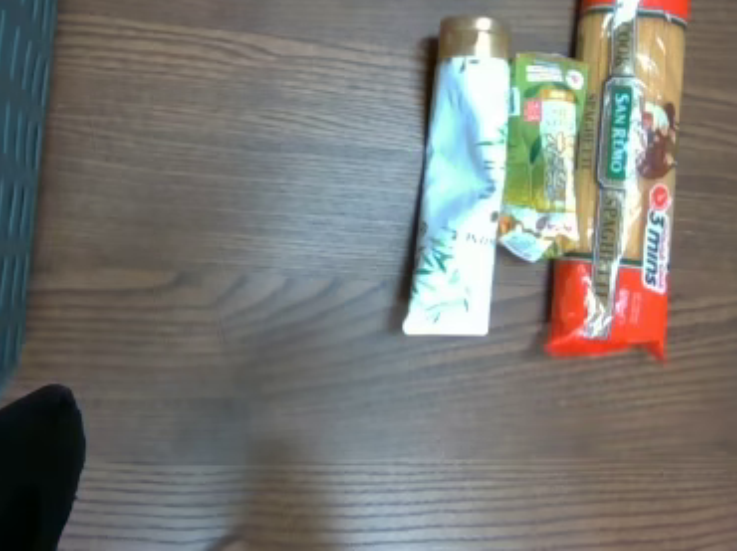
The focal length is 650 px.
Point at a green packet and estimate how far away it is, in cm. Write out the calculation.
Location: (538, 233)
Endpoints: (537, 259), (549, 55)
Size in pixels = sqrt((549 - 537)**2 + (259 - 55)**2) = 204 px
Real size ~ 13.8 cm
Distance from the camera = focal length * real size / size in pixels = 650 * 13.8 / 204 = 44.0 cm
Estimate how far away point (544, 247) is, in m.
0.432
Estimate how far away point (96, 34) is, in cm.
41.9
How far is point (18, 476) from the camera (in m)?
0.081
